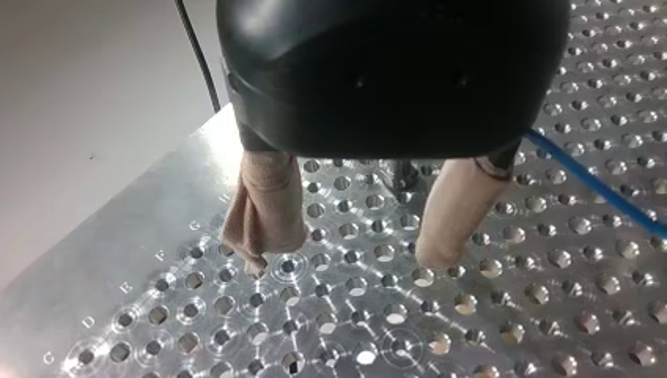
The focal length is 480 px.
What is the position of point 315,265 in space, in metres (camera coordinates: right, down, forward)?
(-0.010, 0.027, 0.211)

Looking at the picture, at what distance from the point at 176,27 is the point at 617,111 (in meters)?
1.56

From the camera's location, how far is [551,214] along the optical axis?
0.21 meters

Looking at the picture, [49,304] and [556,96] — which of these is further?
[556,96]

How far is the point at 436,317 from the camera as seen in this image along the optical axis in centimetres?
19.1

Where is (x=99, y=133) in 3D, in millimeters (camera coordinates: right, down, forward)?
(-644, -191, 1293)

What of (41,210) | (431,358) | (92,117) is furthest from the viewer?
(92,117)

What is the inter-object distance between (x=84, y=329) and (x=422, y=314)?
14.3cm

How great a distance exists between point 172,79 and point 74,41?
0.43 meters

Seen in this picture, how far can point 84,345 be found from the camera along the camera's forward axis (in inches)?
7.90

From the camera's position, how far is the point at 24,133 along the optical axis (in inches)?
51.72

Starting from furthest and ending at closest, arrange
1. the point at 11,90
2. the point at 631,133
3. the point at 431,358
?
the point at 11,90
the point at 631,133
the point at 431,358

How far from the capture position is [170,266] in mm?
219

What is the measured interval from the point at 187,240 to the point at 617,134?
214 millimetres

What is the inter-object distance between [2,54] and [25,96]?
0.29 m

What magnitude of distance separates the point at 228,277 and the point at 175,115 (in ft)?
3.95

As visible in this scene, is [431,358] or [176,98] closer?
[431,358]

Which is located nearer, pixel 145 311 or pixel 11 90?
pixel 145 311

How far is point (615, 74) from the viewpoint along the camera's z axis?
0.854 feet

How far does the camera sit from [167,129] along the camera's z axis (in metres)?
1.29

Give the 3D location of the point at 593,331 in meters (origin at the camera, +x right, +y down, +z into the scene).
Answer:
(0.096, 0.048, 0.181)

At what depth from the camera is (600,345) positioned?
178 millimetres

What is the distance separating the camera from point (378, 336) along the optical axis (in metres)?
0.19
